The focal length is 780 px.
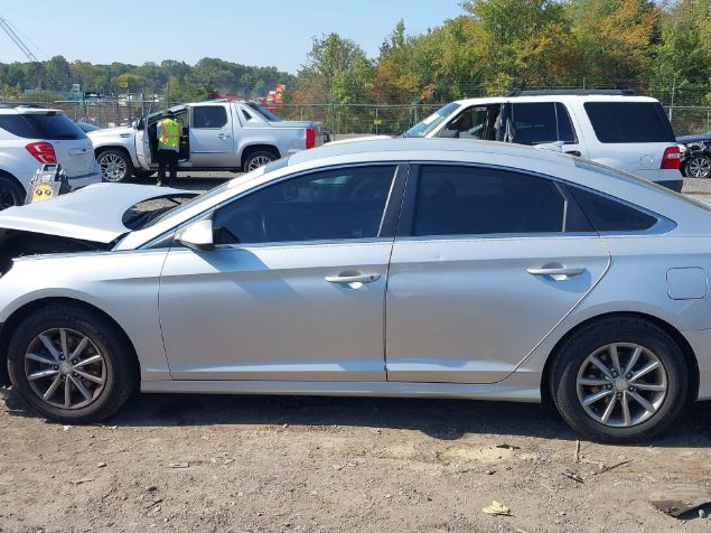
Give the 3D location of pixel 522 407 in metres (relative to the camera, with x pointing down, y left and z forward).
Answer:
(0.88, -1.05, 4.92)

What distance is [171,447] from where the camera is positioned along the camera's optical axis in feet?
14.5

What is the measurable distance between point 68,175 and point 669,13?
6240cm

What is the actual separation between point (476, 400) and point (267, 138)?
12545 mm

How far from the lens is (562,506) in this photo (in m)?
3.75

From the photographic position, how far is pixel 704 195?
649 inches

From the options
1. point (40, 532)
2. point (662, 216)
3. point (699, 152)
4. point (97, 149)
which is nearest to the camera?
point (40, 532)

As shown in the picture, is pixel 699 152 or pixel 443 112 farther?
pixel 699 152

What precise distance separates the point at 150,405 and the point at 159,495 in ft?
3.90

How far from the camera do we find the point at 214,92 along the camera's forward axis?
139 ft

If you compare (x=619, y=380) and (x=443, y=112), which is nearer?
(x=619, y=380)

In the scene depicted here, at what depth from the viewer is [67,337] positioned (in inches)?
180

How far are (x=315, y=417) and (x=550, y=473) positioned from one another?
1.45m

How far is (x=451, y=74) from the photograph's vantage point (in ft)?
148

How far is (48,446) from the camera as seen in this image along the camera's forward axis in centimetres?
447

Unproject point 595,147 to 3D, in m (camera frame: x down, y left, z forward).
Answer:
(-1.61, -3.24, 10.43)

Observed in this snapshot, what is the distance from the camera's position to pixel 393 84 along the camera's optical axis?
4883cm

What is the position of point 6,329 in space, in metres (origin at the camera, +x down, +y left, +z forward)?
(0.36, 2.02, 4.64)

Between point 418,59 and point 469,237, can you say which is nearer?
point 469,237

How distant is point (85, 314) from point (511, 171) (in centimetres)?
256

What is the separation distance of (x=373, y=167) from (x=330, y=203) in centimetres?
32

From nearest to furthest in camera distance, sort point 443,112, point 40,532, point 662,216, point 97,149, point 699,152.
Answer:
point 40,532 < point 662,216 < point 443,112 < point 97,149 < point 699,152

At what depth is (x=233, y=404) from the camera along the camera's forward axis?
16.5 ft
